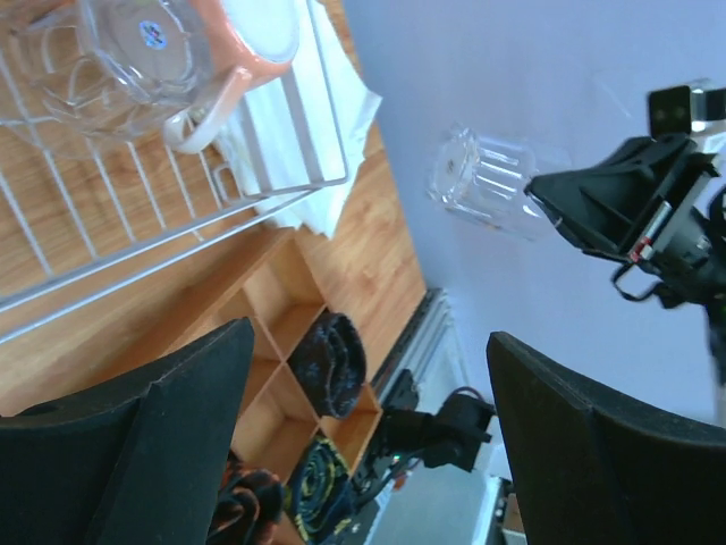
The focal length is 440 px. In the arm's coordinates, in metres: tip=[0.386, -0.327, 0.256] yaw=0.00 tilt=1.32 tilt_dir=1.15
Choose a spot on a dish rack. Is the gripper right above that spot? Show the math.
Dish rack: at (107, 220)
Spot straight below the gripper: (46, 341)
Error right in the picture ~ 0.024 m
Error up in the picture ~ 0.088 m
Picture right, in the arm's axes = (cos(yaw), sin(yaw)) = (cos(0.00), sin(0.00)) = (1.000, 0.000)
Picture up, in the arm's axes = (-sin(yaw), cos(yaw)) = (0.000, 1.000)
Move = error right * picture right + error up * picture up = 0.024 * (1.000, 0.000) + 0.088 * (0.000, 1.000) = (0.024, 0.088) m
Goal = tip + move = (0.386, -0.327) + (0.024, 0.088) = (0.410, -0.239) m
Length of the move = sqrt(0.024**2 + 0.088**2) = 0.091 m
Lined up (within 0.02 m)? 0.091 >= 0.02, so no
